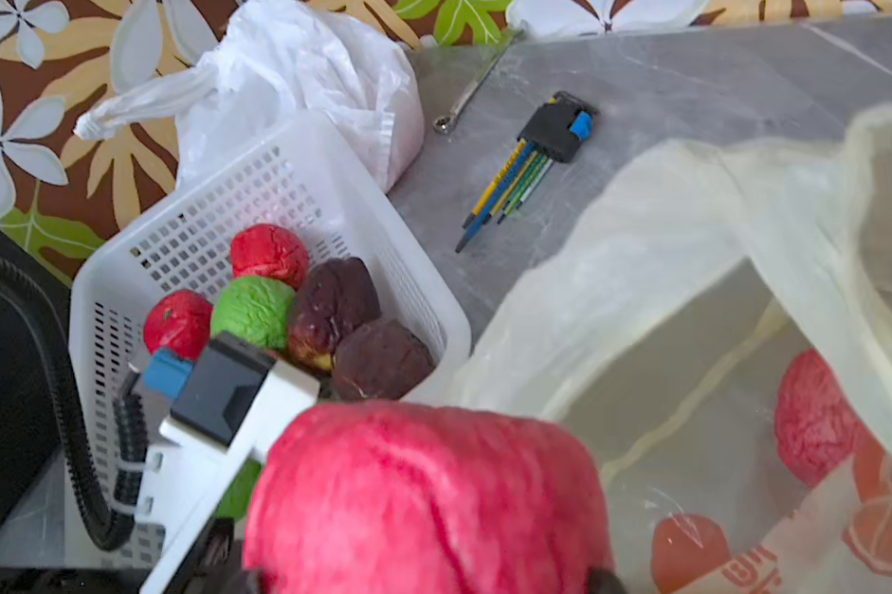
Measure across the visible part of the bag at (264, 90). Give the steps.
Physical span ≈ 24.8 cm
Endpoints: (138, 87), (418, 94)
Apparent span = √((418 − 138)² + (94 − 87)²) = 280 px
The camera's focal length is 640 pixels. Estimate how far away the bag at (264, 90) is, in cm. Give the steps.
Depth = focal length × physical span / apparent span = 640 × 24.8 / 280 = 56.7 cm
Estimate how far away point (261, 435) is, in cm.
23.1
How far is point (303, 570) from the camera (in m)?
0.080
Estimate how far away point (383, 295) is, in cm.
53.0
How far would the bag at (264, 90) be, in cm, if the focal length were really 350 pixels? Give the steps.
Depth = focal length × physical span / apparent span = 350 × 24.8 / 280 = 31.0 cm
